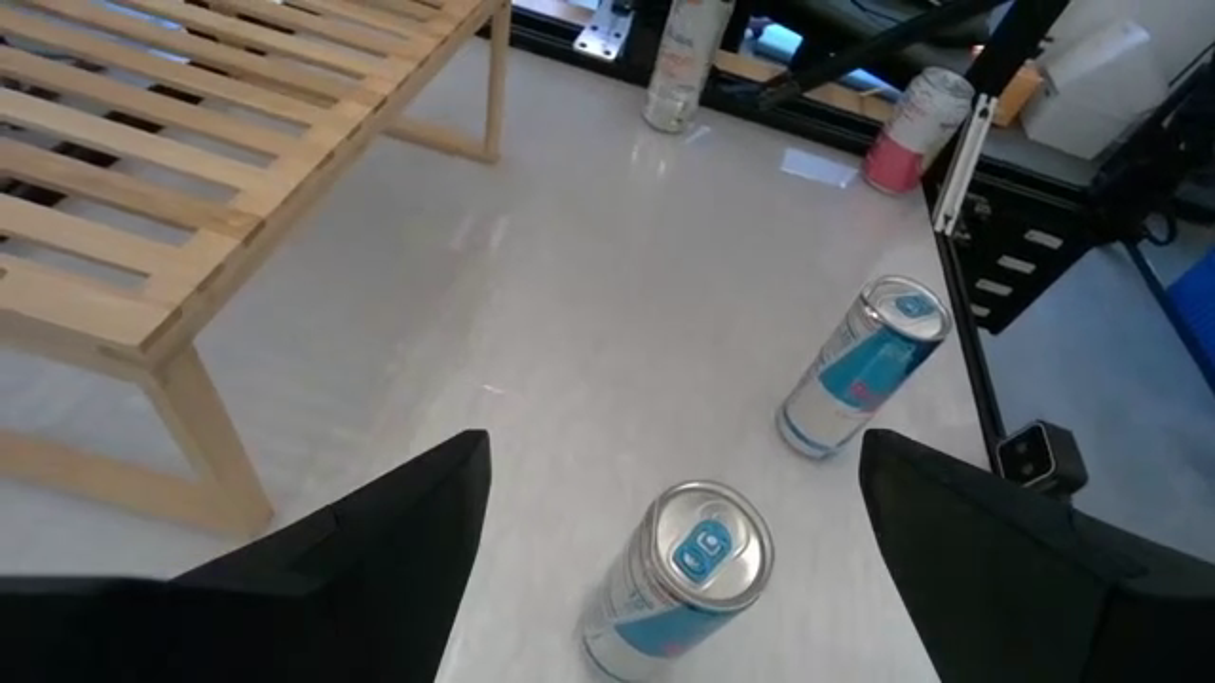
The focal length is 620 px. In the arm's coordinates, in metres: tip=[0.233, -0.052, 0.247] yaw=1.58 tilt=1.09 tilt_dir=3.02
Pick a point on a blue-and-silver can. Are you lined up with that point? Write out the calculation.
Blue-and-silver can: at (897, 325)
Spot straight below the gripper: below the picture
Gap right in the picture ≈ 0.179 m
Gap up in the picture ≈ 0.174 m
Picture right, in the arm's axes = (cos(yaw), sin(yaw)) = (cos(1.58), sin(1.58)) = (-0.009, 1.000)
Picture up, in the arm's axes = (-sin(yaw), cos(yaw)) = (-1.000, -0.009)
Move = gap right · picture right + gap up · picture up = 0.179 · (-0.009, 1.000) + 0.174 · (-1.000, -0.009) = (-0.176, 0.177) m
Goal = tip + move = (0.233, -0.052) + (-0.176, 0.177) = (0.057, 0.125) m
Distance to move = √((-0.176)² + 0.177²) = 0.250 m
Lined up (within 0.02 m)? 0.250 ≥ 0.02, so no
